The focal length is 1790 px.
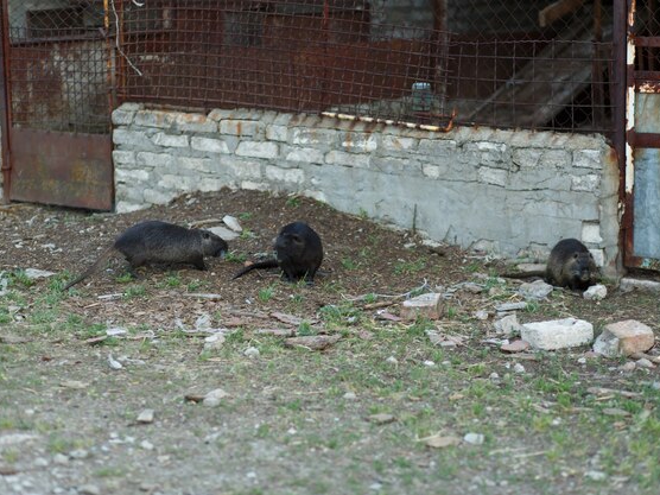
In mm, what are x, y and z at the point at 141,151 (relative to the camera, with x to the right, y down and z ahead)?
(-2018, -1031, 19231)

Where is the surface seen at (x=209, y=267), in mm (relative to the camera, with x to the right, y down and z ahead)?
(-1062, 178, 15804)

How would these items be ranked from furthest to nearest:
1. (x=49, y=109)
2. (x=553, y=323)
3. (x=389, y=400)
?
(x=49, y=109), (x=553, y=323), (x=389, y=400)

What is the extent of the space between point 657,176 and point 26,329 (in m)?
5.36

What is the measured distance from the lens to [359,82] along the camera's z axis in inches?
678

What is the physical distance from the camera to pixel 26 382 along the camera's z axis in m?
11.0

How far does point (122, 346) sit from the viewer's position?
12.4 metres

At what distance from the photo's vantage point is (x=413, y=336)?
12785 mm

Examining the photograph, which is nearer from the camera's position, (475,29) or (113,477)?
(113,477)

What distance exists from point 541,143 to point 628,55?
1192mm

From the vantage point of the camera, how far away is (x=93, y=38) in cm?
1947

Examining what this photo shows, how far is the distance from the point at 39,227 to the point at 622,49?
7035 mm

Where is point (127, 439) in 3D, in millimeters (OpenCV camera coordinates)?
(-1075, 1021, 9527)

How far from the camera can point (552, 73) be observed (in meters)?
19.3

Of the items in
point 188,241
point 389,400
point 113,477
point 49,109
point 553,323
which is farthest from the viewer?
point 49,109

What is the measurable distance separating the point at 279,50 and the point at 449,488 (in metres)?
9.53

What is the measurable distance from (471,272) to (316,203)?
8.14ft

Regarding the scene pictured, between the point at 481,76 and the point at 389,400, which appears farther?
the point at 481,76

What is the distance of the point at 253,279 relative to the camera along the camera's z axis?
1525cm

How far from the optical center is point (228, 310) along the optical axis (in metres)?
13.9

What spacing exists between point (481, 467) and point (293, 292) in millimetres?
5824

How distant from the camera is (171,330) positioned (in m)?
13.0
